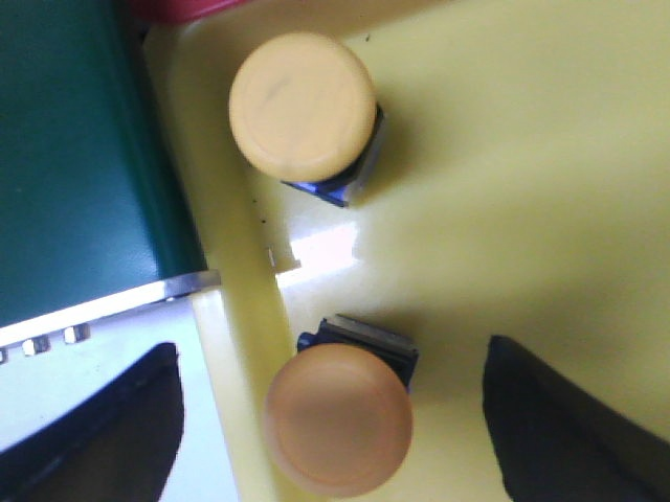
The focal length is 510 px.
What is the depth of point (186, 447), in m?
0.217
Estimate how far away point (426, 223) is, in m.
0.206
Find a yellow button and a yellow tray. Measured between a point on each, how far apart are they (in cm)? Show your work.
Yellow button: at (304, 107), depth ≈ 13.6 cm
Yellow tray: at (510, 214), depth ≈ 20.1 cm
Offset in the image plane ≈ 8.1 cm
Depth offset = 20.1 - 13.6 = 6.5 cm
Distance = sqrt(offset in the image plane^2 + depth offset^2) = sqrt(8.1^2 + 6.5^2) = 10.4 cm
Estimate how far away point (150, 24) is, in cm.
18.3
